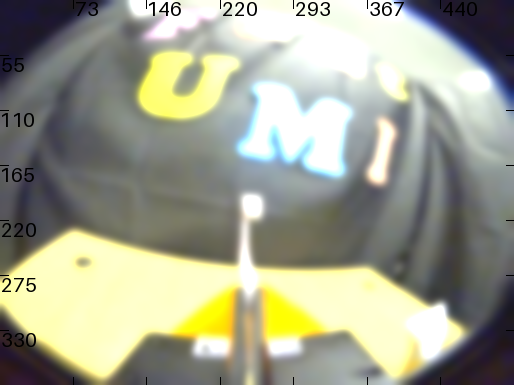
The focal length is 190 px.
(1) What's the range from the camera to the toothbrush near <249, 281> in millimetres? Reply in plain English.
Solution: About 129 millimetres.
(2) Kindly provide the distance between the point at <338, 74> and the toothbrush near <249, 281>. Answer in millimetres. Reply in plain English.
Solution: Around 945 millimetres.
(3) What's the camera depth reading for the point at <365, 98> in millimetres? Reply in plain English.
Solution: Looks like 703 millimetres.
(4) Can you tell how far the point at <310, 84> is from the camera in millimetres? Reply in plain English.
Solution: 631 millimetres, roughly.
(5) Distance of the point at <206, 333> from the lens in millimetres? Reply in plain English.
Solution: Roughly 65 millimetres from the viewpoint.
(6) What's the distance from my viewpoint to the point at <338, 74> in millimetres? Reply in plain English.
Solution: Maybe 650 millimetres.
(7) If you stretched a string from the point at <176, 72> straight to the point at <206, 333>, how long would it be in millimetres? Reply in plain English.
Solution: It comes to 820 millimetres.
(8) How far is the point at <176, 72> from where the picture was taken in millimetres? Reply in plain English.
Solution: Approximately 544 millimetres.
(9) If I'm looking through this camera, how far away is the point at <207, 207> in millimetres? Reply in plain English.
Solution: That's 648 millimetres.
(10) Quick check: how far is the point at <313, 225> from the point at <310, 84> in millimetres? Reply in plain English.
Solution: Approximately 656 millimetres.
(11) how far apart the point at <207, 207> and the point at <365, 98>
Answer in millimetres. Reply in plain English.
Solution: Estimated: 917 millimetres.
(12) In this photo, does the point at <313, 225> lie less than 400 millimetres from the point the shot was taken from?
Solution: Nope.
